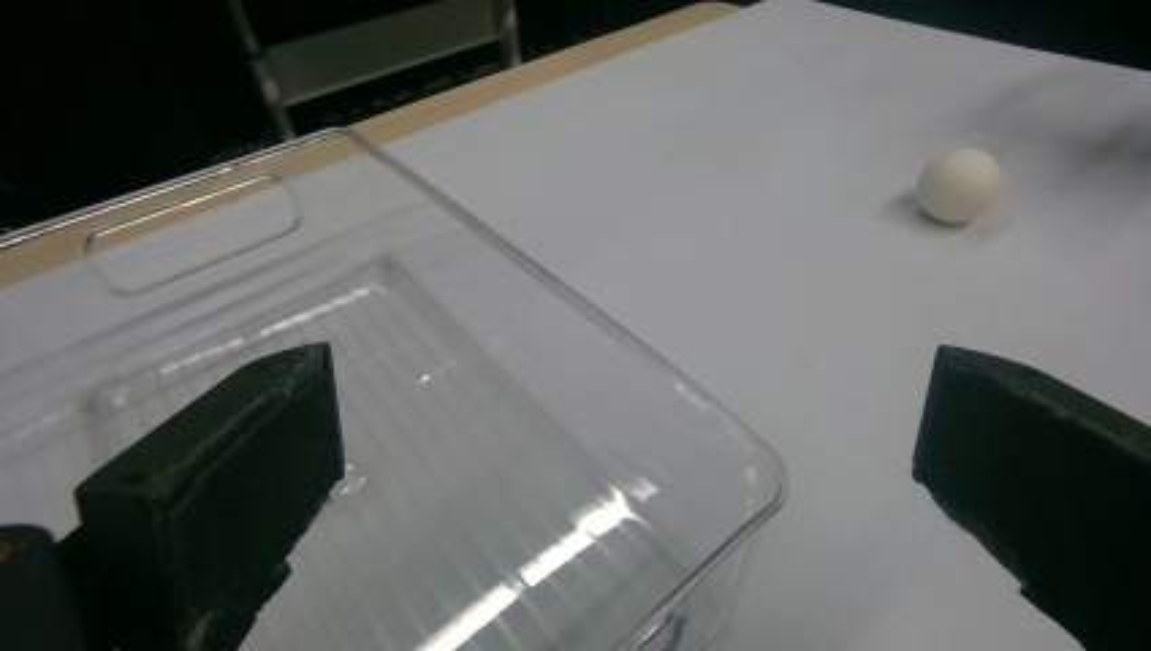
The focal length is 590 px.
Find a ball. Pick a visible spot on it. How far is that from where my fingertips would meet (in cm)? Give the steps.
Where the fingertips would meet: pixel (626, 365), depth ≈ 11.4 cm
Ball: pixel (959, 183), depth ≈ 31.2 cm
Forward = object depth - fingertip depth = 31.2 - 11.4 = 19.8 cm
Right of the fingertips ≈ 19.5 cm
Down from the fingertips ≈ -8.4 cm
Total distance = √(forward² + right² + down²) = √(19.8² + 19.5² + (-8.4)²) = 29.0 cm
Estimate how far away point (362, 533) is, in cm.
21.8
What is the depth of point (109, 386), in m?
0.279
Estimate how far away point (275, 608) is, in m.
0.199
